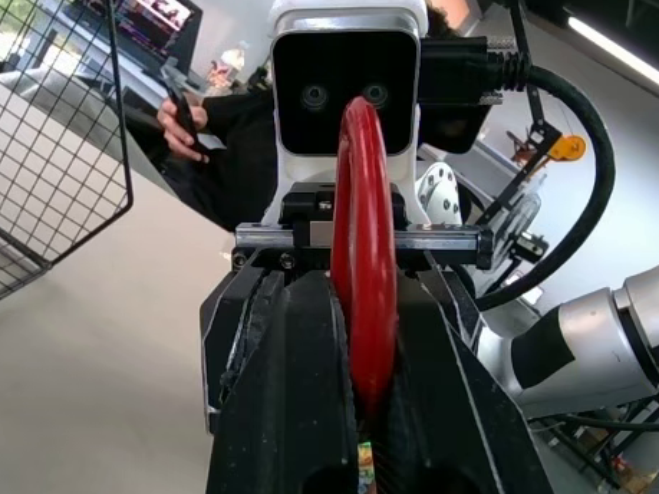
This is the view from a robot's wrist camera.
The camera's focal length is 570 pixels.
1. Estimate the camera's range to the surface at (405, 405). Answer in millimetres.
approx. 65 mm
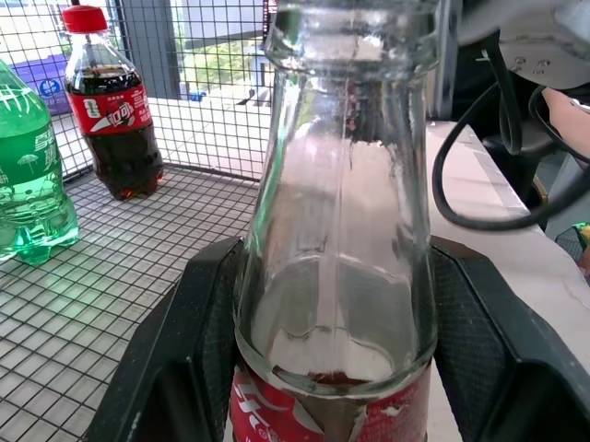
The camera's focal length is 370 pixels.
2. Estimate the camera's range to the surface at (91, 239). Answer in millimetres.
approx. 286 mm
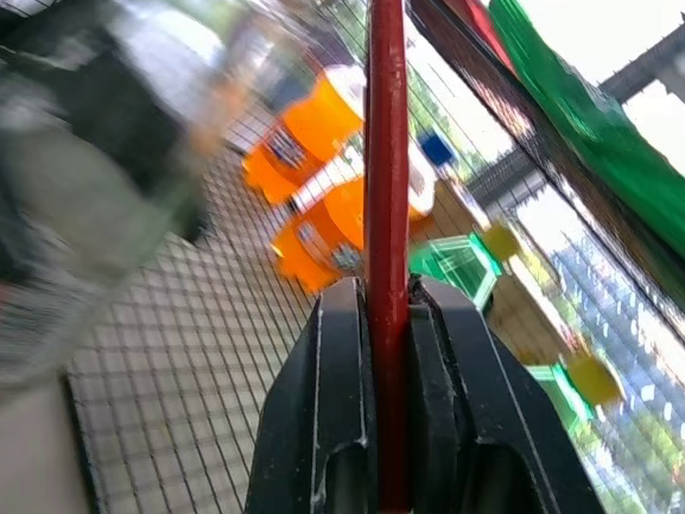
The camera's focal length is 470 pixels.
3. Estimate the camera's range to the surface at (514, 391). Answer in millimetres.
approx. 64 mm
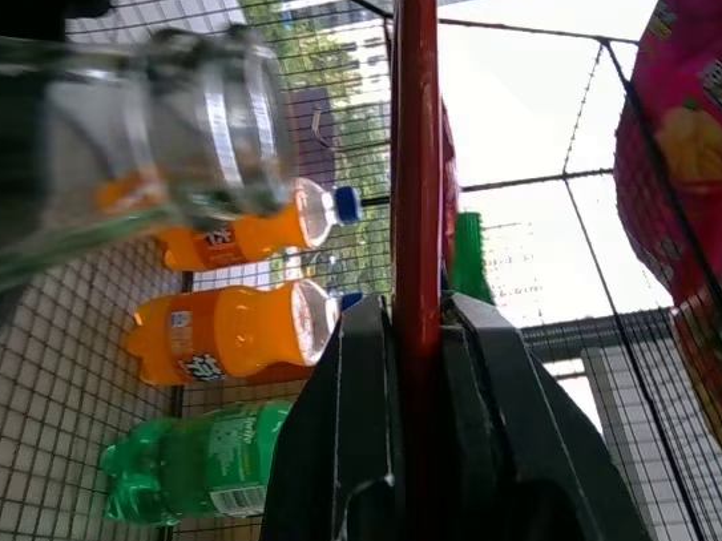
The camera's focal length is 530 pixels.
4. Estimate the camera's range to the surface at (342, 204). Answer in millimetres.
approx. 404 mm
